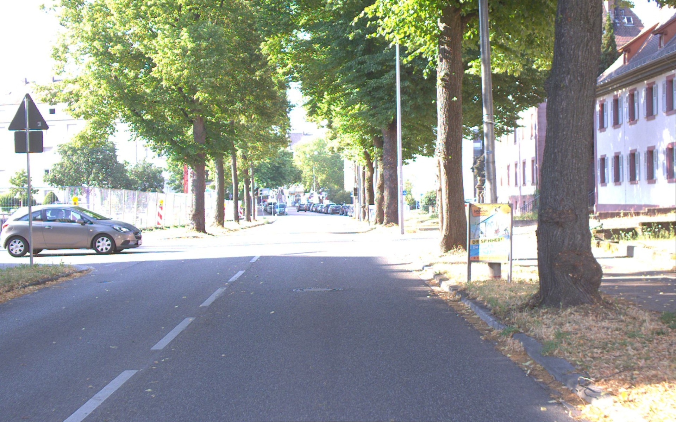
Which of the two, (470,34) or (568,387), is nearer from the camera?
(568,387)

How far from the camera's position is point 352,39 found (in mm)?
48091

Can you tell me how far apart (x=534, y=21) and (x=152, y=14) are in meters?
25.8

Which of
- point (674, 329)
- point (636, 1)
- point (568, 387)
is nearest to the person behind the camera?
point (568, 387)

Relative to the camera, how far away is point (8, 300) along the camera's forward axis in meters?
18.4

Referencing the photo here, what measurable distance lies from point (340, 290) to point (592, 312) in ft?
22.0

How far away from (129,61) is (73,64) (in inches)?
155

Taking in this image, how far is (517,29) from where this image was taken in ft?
82.3

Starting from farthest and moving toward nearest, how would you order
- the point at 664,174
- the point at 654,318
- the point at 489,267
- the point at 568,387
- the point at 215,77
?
1. the point at 664,174
2. the point at 215,77
3. the point at 489,267
4. the point at 654,318
5. the point at 568,387

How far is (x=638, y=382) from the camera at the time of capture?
8.79 m

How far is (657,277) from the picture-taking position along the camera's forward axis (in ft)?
61.5

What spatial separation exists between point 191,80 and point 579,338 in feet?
122

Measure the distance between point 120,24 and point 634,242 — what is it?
3268 cm

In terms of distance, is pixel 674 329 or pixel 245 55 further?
pixel 245 55

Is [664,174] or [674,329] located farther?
[664,174]

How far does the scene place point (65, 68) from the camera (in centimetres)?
5302

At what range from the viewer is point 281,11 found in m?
48.4

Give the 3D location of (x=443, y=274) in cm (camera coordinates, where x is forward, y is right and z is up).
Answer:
(2059, 184, -115)

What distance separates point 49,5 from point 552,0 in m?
33.0

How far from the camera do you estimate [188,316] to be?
15073 mm

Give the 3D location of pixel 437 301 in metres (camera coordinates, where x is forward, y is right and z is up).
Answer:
(16.68, 1.41, -1.31)

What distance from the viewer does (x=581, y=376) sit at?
9279mm

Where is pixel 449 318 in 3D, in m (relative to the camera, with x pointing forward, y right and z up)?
(14.44, 1.37, -1.33)
